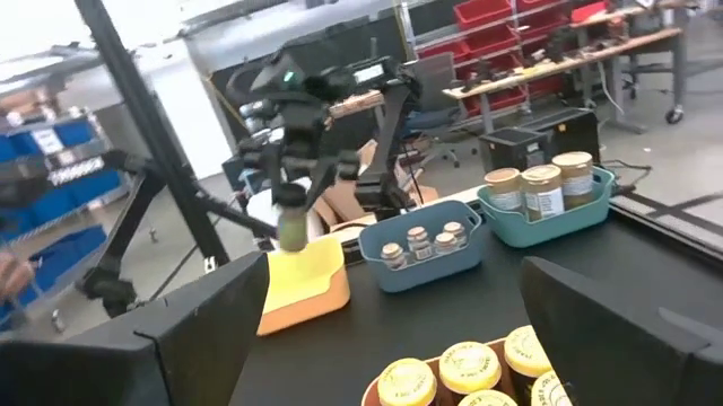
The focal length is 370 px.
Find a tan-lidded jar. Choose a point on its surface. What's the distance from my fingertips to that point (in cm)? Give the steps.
Where the fingertips would meet: at (398, 266), depth ≈ 10.9 cm
Tan-lidded jar: at (573, 162), depth ≈ 60.9 cm
Forward = object depth - fingertip depth = 60.9 - 10.9 = 50.0 cm
Right of the fingertips ≈ 34.3 cm
Down from the fingertips ≈ -8.8 cm
Distance = √(forward² + right² + down²) = √(50.0² + 34.3² + (-8.8)²) = 61.3 cm
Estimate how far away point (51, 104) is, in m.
3.467
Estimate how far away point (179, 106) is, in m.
4.812
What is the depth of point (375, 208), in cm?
73.9
